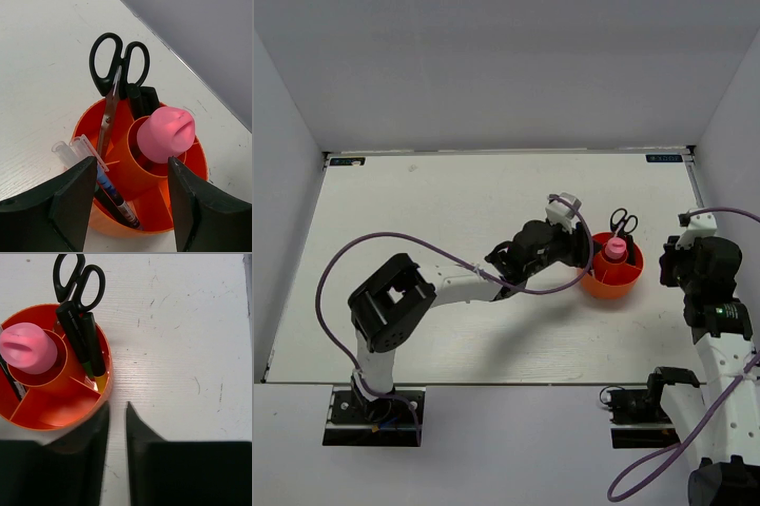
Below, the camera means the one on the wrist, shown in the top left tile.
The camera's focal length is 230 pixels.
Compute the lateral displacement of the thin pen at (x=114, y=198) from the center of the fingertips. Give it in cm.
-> Left: 1.9 cm.
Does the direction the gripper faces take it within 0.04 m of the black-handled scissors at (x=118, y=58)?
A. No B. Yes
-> B
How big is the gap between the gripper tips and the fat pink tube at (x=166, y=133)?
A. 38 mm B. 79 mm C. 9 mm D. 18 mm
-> A
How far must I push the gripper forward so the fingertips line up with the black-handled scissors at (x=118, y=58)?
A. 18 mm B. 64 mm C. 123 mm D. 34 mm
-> C
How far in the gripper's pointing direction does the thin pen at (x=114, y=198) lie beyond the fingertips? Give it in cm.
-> 0.8 cm.
